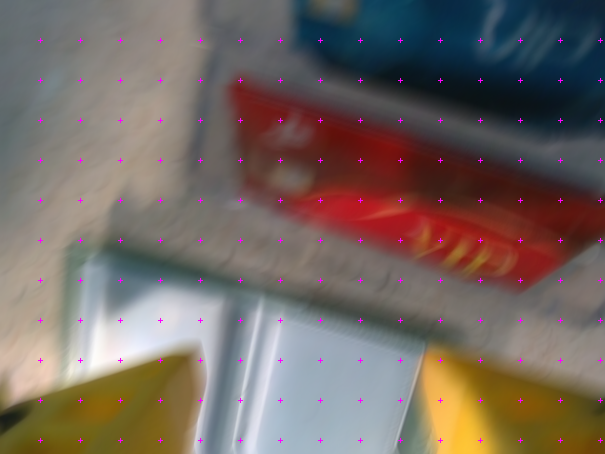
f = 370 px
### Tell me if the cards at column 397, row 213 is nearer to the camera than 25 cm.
yes

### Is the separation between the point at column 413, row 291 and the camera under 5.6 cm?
no

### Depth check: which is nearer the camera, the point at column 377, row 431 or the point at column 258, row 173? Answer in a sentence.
Looking at the point at column 377, row 431 and the point at column 258, row 173, what sits nearer the lens is the point at column 258, row 173.

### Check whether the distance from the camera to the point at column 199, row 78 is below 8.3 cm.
no

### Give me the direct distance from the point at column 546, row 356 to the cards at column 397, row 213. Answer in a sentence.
The segment joining the point at column 546, row 356 and the cards at column 397, row 213 has a length of 8.2 cm.

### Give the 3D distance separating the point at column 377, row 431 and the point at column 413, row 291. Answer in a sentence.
Measured point to point, the point at column 377, row 431 and the point at column 413, row 291 are 5.4 cm apart.

